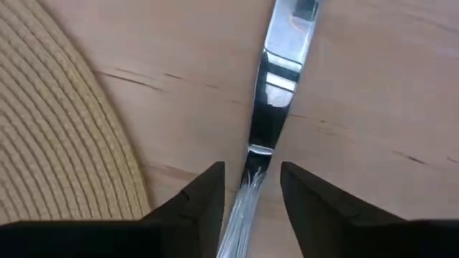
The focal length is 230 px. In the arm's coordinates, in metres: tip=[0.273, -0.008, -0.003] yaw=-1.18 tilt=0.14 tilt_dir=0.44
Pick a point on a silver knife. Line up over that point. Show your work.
Silver knife: at (283, 65)
Going straight down, the gripper lands at: (251, 165)
Error right in the picture ≈ 0.013 m
Error up in the picture ≈ 0.048 m
Picture right, in the arm's axes = (cos(yaw), sin(yaw)) = (cos(-1.18), sin(-1.18)) = (0.381, -0.925)
Picture up, in the arm's axes = (-sin(yaw), cos(yaw)) = (0.925, 0.381)
Move = error right * picture right + error up * picture up = 0.013 * (0.381, -0.925) + 0.048 * (0.925, 0.381) = (0.049, 0.006) m
Target = tip + move = (0.273, -0.008) + (0.049, 0.006) = (0.322, -0.002) m
Length of the move = sqrt(0.049^2 + 0.006^2) = 0.049 m
Already lined up (within 0.02 m)? 0.049 >= 0.02, so no
